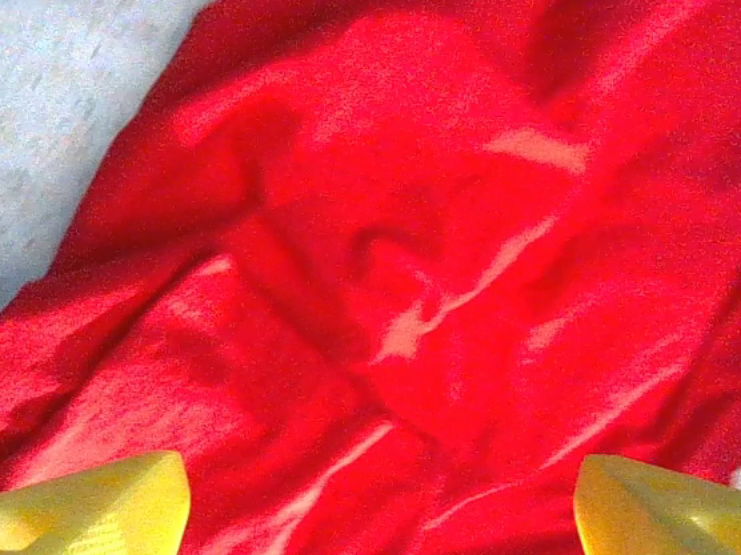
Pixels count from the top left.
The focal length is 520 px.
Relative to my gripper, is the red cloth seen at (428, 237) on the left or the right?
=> right
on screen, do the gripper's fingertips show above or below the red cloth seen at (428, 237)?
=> below
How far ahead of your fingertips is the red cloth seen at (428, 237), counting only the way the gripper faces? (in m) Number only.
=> 0.136
